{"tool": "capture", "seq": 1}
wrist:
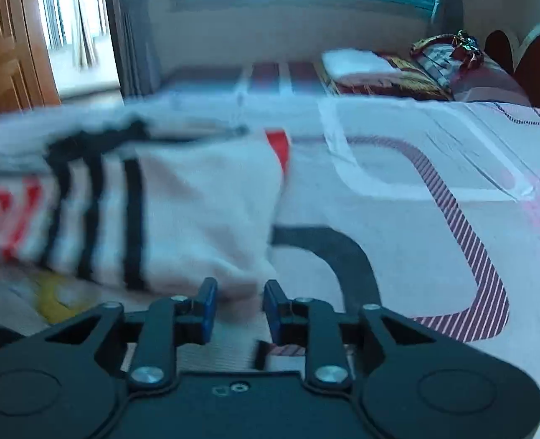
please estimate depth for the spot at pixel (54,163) 0.309 m.
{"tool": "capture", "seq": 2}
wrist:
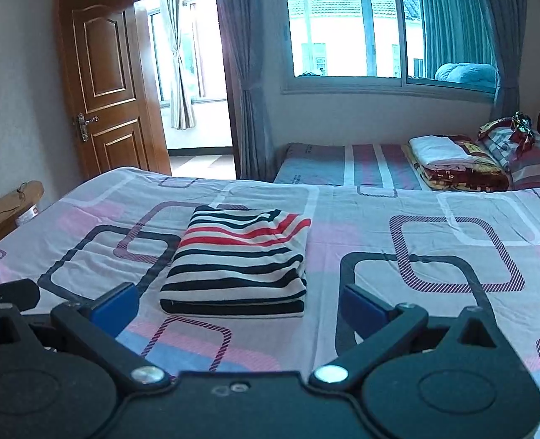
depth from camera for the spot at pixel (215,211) 0.678 m.
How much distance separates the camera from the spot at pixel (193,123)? 3.928 m.
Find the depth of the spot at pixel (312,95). 2.058 m.
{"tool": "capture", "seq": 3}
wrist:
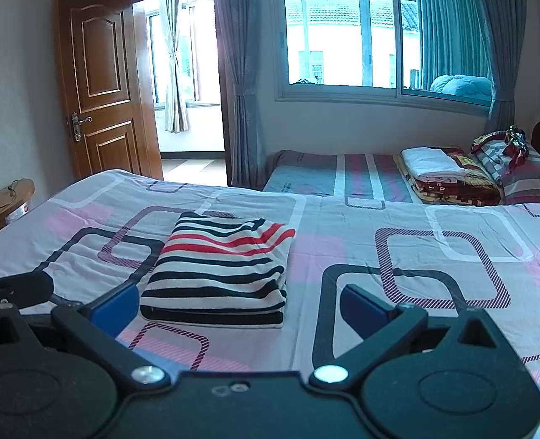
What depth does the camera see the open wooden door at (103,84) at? 1.879 m.
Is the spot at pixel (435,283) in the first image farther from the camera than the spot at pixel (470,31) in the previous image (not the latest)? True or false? False.
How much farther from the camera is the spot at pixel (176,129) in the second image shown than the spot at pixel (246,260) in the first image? 3.738 m.
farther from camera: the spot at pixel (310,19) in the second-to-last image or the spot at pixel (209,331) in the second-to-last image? The spot at pixel (310,19) in the second-to-last image.
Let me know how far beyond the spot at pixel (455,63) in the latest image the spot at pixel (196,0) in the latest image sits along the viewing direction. 0.486 m.
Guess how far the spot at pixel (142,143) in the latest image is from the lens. 2.433 m.
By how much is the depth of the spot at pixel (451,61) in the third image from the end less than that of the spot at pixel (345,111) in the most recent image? 0.903 m.
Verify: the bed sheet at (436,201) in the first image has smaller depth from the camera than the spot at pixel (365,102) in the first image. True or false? True.
